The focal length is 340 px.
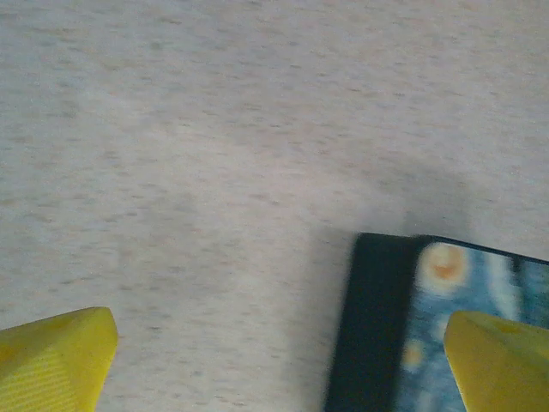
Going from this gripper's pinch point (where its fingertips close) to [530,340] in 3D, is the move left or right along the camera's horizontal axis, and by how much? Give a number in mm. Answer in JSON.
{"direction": "right", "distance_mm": 54}

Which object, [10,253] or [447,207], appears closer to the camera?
[10,253]

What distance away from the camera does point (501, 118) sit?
11.81 inches

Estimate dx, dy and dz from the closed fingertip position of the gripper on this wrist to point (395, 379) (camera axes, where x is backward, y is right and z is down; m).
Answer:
(-0.086, 0.064, 0.060)

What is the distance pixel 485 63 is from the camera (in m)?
0.30

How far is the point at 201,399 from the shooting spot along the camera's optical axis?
0.723 feet

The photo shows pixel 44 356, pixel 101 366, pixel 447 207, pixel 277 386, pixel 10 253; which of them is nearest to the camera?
pixel 44 356

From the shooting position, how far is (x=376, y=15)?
0.868ft

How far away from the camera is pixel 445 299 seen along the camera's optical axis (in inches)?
7.34

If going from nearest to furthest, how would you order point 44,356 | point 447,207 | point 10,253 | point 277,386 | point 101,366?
1. point 44,356
2. point 101,366
3. point 10,253
4. point 277,386
5. point 447,207

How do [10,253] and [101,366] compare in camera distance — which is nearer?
[101,366]

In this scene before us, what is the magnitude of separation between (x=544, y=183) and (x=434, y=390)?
0.25 metres

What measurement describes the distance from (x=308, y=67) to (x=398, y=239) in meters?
0.14

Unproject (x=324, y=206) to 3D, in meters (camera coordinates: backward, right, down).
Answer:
(-0.249, 0.037, 0.001)

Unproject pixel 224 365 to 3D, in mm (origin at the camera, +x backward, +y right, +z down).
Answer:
(-225, -34, 108)

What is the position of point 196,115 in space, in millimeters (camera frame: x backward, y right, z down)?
(-223, -52, -60)

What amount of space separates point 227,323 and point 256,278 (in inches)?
1.40

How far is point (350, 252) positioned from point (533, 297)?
116mm

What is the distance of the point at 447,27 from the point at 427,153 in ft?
0.37

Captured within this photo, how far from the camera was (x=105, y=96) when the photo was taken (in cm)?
20.8

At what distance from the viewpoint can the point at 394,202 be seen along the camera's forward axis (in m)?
0.27

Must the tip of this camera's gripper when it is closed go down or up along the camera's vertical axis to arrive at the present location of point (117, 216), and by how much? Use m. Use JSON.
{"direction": "up", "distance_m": 0.027}

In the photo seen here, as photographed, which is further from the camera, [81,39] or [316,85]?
[316,85]

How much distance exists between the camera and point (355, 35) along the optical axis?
10.19 inches

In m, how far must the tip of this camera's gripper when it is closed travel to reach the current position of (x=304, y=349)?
0.17

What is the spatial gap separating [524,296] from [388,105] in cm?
16.3

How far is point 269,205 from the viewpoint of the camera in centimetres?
23.7
